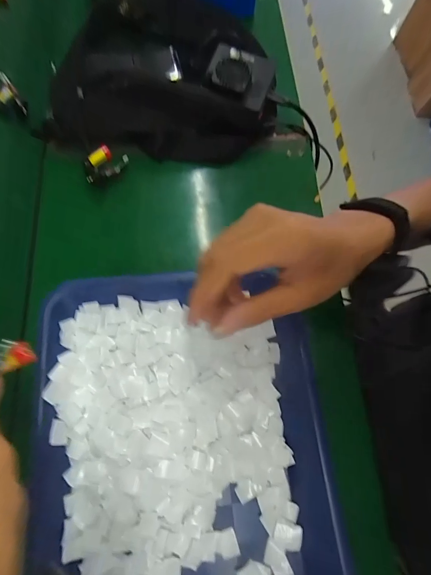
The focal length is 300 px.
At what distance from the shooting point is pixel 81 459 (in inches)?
9.81

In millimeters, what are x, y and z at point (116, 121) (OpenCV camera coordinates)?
(-120, -199, 379)

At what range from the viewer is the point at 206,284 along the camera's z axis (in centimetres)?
18.2

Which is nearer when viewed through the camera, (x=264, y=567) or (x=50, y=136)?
(x=264, y=567)

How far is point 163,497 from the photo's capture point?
9.73 inches

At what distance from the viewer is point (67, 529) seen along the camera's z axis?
0.760 ft

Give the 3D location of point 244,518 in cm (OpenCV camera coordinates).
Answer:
(2.6, 20.5, 25.3)

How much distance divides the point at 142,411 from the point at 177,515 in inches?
3.69

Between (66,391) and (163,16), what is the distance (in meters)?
0.49

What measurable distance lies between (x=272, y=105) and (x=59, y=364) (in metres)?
0.40

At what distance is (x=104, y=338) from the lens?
29.3 centimetres

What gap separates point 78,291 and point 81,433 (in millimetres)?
131

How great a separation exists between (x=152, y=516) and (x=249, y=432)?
111mm

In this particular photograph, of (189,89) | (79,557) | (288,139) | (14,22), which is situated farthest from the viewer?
(14,22)

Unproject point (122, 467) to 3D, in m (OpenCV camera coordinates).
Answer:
(-0.083, 0.160, 0.251)

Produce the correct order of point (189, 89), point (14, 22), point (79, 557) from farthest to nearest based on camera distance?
point (14, 22)
point (189, 89)
point (79, 557)

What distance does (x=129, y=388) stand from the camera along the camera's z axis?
270 millimetres

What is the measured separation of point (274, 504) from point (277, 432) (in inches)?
2.39

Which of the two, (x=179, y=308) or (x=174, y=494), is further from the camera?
(x=179, y=308)

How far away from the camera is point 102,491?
0.794 feet

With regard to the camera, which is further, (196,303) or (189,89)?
(189,89)

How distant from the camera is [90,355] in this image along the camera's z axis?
0.916 ft

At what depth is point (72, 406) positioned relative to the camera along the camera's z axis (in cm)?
25.8
